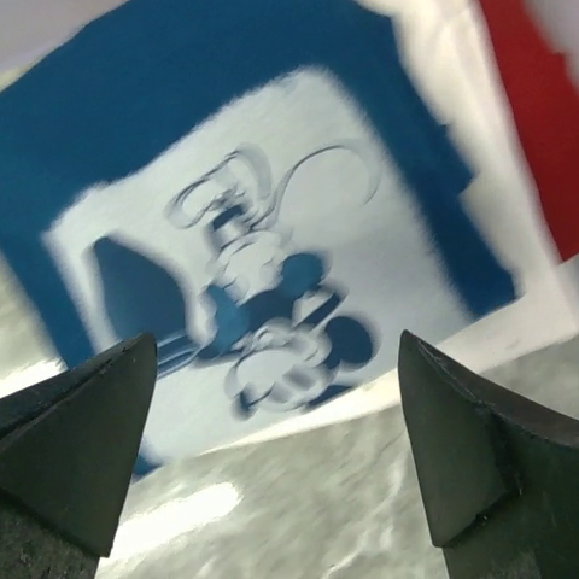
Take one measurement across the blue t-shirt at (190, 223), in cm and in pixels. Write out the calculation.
Actual size ~ 23.2 cm
Endpoints: (38, 309), (417, 96)
Size in the image = sqrt((417 - 38)**2 + (309 - 96)**2) = 435 px
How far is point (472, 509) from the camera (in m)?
0.088
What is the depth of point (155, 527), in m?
0.310
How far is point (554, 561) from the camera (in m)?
0.066
